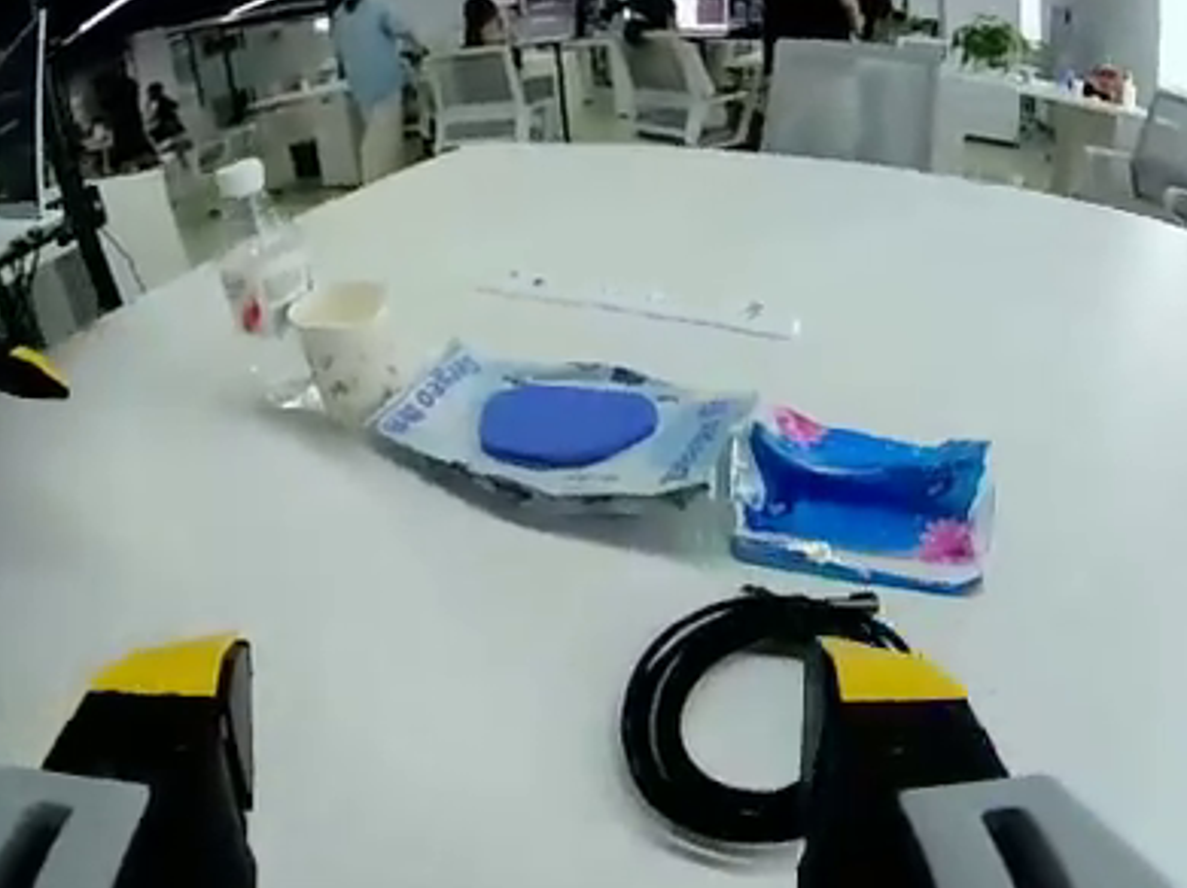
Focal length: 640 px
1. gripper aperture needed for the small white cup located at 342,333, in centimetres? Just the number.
5.1
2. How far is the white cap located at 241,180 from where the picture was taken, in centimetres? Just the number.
37.4
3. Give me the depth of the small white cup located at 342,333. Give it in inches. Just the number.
14.6
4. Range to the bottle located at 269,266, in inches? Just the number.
15.5
